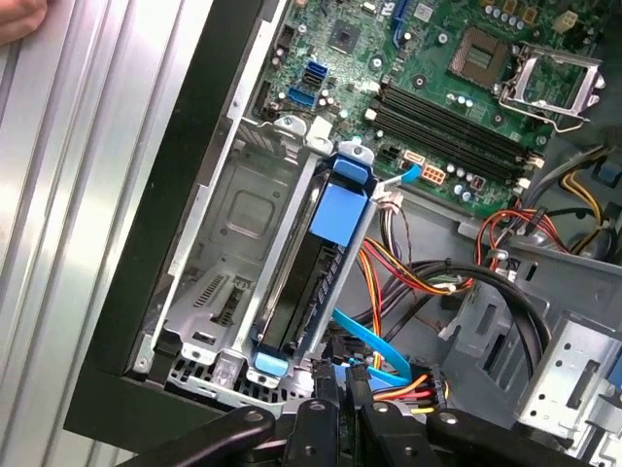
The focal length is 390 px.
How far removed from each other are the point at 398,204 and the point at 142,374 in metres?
0.238

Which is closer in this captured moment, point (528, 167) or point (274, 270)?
point (274, 270)

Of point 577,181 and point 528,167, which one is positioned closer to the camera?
point 528,167

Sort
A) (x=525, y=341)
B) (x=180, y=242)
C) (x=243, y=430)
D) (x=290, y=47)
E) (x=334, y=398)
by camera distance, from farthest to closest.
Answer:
1. (x=290, y=47)
2. (x=525, y=341)
3. (x=180, y=242)
4. (x=334, y=398)
5. (x=243, y=430)

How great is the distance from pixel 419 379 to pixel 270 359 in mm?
73

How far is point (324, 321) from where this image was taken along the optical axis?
0.206 m

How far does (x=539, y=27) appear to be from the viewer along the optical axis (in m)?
0.323

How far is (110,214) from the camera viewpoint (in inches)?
13.36

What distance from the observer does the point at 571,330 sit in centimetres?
20.0

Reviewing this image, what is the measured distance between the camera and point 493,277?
281 mm

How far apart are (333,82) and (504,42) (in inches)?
5.94

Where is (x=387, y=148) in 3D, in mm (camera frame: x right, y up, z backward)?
(63, 74, -317)

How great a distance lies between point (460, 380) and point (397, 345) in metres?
0.064

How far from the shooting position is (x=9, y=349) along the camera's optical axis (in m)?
0.348

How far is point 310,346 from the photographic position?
0.208 m

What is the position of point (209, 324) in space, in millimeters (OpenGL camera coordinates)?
(-60, -51, -227)

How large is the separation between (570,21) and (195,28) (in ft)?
1.031

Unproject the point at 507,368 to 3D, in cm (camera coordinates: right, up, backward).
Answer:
(17.3, -11.4, -33.6)

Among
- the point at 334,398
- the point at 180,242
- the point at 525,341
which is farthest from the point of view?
the point at 525,341

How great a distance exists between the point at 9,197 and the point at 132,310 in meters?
0.253

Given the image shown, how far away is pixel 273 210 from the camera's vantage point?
0.345m

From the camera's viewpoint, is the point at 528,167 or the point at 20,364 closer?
the point at 528,167

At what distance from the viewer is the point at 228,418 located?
10.4 centimetres
